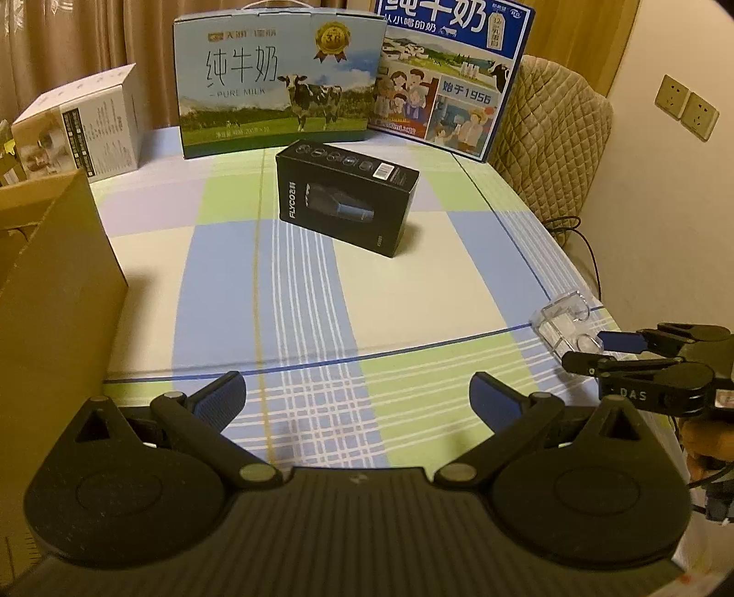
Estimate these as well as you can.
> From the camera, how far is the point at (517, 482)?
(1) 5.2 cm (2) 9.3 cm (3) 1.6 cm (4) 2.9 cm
(1)
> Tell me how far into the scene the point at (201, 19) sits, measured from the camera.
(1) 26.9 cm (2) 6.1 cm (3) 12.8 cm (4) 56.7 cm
(1)
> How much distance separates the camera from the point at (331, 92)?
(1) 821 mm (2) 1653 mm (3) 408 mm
(3)
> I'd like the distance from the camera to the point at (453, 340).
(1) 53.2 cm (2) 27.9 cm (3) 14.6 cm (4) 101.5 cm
(2)
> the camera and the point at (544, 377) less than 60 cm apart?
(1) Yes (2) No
(1)
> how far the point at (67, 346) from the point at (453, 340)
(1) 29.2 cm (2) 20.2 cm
(1)
